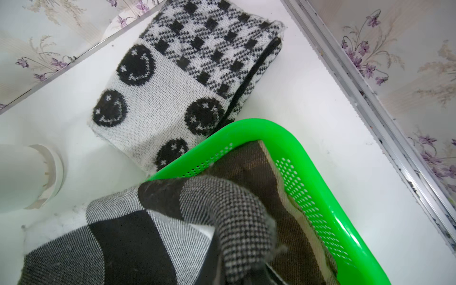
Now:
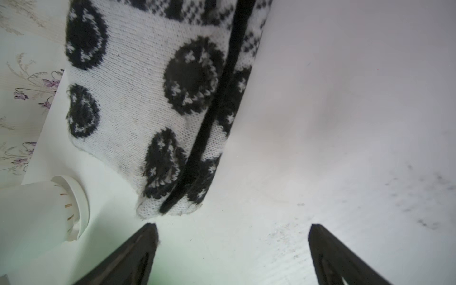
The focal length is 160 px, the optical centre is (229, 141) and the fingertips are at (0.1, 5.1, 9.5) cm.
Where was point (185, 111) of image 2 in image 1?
[197, 133]
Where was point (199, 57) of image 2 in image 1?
[211, 108]
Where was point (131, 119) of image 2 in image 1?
[153, 126]
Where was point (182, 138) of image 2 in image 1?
[191, 146]
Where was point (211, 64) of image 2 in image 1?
[217, 114]
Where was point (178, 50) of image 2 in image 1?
[199, 99]
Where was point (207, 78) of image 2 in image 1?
[213, 120]
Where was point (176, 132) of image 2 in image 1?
[188, 142]
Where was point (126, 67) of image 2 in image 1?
[160, 94]
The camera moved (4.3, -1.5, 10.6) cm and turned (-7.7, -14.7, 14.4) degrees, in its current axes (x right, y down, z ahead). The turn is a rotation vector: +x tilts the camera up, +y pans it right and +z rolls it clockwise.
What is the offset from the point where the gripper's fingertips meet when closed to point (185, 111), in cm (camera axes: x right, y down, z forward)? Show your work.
Same point in image 1: (197, 133)
Lens distortion: small
Corrected for the turn = (197, 133) rotated by (7.7, 14.7, -14.4) degrees = (234, 115)
Shift in x = 234 - 185 = 49 px
Pixels from centre = 234 - 229 = 5 px
Depth = (focal length * move right - pixels from centre * move ahead) / shift = (160 * 4.3 - 5 * 10.6) / 49 = (688 - 53) / 49 = 635 / 49 = 13.0 cm
Right of the camera ≈ -3.5 cm
Down from the camera ≈ -2.3 cm
Offset = (right, down, depth) - fingertips = (-3.5, -2.3, 13.0) - (0.1, 5.1, 9.5) = (-3.6, -7.4, 3.5) cm
Is that point where the fingertips would close? no
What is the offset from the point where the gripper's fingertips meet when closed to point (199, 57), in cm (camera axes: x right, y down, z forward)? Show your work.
Same point in image 1: (211, 108)
Lens distortion: small
Corrected for the turn = (211, 108) rotated by (7.7, 14.7, -14.4) degrees = (241, 86)
Shift in x = 241 - 199 = 42 px
Pixels from centre = 241 - 229 = 12 px
Depth = (focal length * move right - pixels from centre * move ahead) / shift = (160 * 4.3 - 12 * 10.6) / 42 = (688 - 127.2) / 42 = 560.8 / 42 = 13.4 cm
Right of the camera ≈ -2.5 cm
Down from the camera ≈ -6.6 cm
Offset = (right, down, depth) - fingertips = (-2.5, -6.6, 13.4) - (0.1, 5.1, 9.5) = (-2.6, -11.7, 3.9) cm
Is that point where the fingertips would close? no
